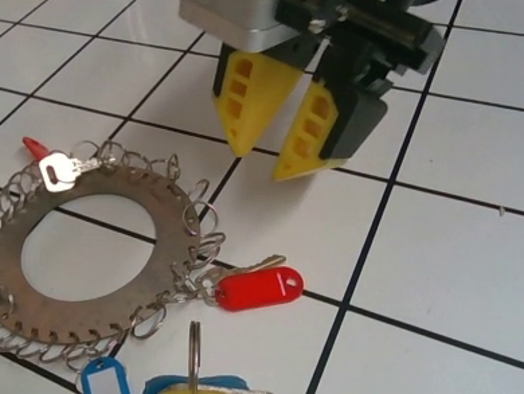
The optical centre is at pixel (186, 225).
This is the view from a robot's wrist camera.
Using the camera axes x right, y down, z forward, what are the x, y, z coordinates of the red key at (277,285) in centimetres?
(4.9, 3.3, 28.8)
